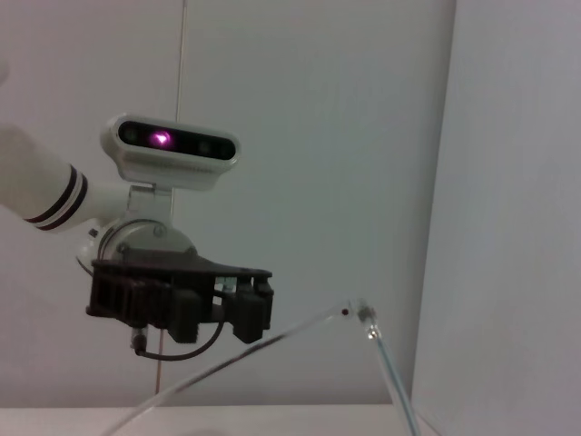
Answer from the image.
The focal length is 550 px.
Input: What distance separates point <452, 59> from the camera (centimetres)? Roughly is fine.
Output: Close to 77 centimetres.
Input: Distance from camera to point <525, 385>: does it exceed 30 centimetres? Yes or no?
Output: Yes.
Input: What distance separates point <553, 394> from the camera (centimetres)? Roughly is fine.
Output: Around 54 centimetres.
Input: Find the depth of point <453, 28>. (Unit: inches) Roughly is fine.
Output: Roughly 31 inches from the viewpoint.
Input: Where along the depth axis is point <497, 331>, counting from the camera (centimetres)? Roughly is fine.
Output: The camera is 64 centimetres from point <497, 331>.
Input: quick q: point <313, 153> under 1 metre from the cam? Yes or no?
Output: Yes.
